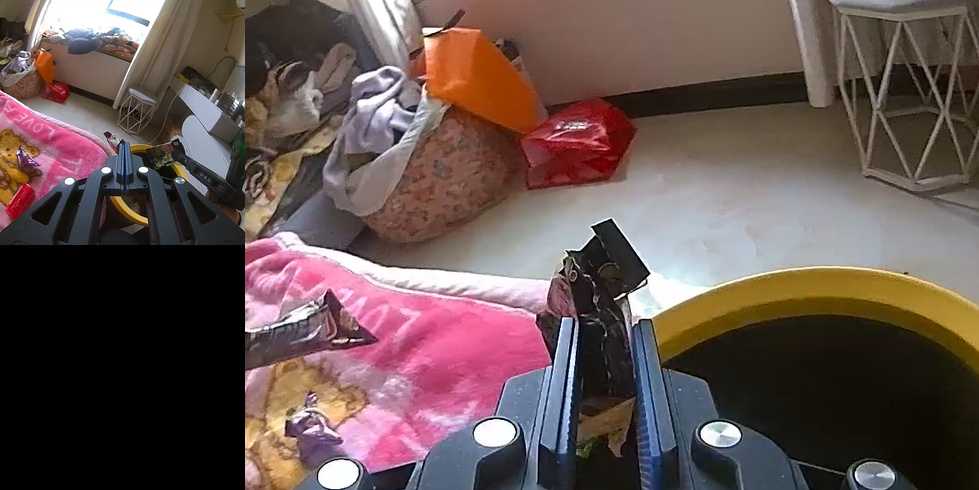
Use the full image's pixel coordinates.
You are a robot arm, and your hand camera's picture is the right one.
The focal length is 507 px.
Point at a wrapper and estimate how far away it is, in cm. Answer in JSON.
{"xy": [289, 330], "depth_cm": 15.7}
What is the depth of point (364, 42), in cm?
170.7
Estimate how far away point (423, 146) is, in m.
1.426
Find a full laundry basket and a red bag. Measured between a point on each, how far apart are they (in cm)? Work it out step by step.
Full laundry basket: pixel (438, 174), depth ≈ 147.2 cm
Red bag: pixel (578, 149), depth ≈ 149.8 cm
Gap in the image plane ≈ 43.1 cm
Depth gap = 149.8 - 147.2 = 2.6 cm
Straight-line distance = √(gap in the image plane² + depth gap²) = √(43.1² + 2.6²) = 43.2 cm
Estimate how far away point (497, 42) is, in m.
1.677
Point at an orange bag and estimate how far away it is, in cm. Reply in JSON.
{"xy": [479, 83], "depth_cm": 147.9}
